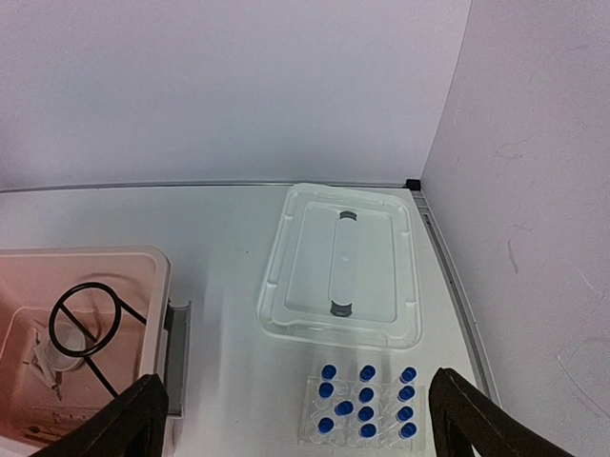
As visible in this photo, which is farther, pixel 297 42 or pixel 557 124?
pixel 297 42

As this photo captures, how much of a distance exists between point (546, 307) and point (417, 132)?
393 mm

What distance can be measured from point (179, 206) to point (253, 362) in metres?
0.314

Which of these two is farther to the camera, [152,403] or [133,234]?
[133,234]

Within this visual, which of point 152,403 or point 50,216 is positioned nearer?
point 152,403

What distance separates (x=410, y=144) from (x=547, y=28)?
0.352m

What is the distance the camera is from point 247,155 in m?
0.591

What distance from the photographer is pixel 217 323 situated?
1.320 feet

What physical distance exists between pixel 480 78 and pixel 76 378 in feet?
2.308

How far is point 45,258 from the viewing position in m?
0.283

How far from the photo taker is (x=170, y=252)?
479 mm

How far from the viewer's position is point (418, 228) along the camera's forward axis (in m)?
0.537

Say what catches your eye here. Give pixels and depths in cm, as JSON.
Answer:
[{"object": "rack", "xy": [386, 416], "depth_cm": 32.1}]

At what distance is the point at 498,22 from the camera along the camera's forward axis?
0.337 metres

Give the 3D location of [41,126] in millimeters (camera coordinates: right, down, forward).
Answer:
(-514, -207, 495)

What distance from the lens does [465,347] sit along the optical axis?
38.1cm

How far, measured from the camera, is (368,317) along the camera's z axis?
0.415m

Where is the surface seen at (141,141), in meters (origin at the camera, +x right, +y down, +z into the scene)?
(-0.292, -0.164, 0.550)
